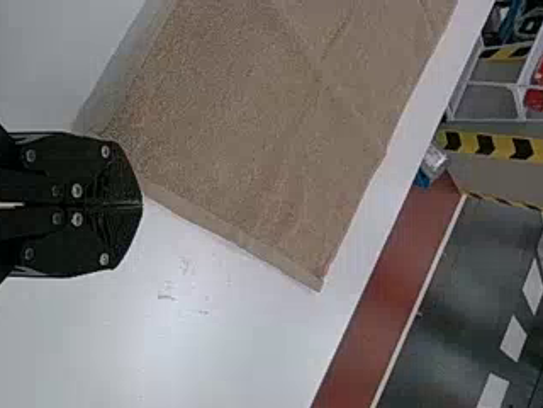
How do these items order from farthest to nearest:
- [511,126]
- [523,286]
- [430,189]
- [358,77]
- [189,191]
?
1. [523,286]
2. [430,189]
3. [511,126]
4. [358,77]
5. [189,191]

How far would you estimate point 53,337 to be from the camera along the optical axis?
0.268 meters

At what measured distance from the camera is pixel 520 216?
14.775ft

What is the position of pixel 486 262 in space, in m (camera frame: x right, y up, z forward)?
(2.290, -0.625, 3.951)

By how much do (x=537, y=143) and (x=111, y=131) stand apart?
2325 mm

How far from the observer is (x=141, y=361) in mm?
324

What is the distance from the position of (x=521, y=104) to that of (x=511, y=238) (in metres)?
3.147

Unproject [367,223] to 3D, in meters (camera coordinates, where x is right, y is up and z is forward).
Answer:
(0.135, -0.027, 0.522)

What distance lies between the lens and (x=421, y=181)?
2240 mm

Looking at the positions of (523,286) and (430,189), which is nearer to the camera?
(430,189)

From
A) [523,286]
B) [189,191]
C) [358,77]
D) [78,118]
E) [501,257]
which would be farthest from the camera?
[523,286]

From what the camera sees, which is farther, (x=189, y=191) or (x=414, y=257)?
(x=414, y=257)

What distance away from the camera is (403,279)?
2.595 meters

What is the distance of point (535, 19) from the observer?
2.353m

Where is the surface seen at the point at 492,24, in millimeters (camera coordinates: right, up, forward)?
(1479, 1198, 2461)

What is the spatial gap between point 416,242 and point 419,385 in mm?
1706

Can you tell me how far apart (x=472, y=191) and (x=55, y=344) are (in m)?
3.021

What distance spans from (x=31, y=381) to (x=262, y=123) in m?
0.277

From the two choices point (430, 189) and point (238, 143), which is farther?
point (430, 189)

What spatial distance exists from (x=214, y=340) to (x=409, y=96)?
15.95 inches

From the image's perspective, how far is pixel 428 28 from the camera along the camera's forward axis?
1.661 ft

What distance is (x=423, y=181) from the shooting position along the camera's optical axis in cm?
223.8

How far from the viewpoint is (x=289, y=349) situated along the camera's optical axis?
0.466 metres
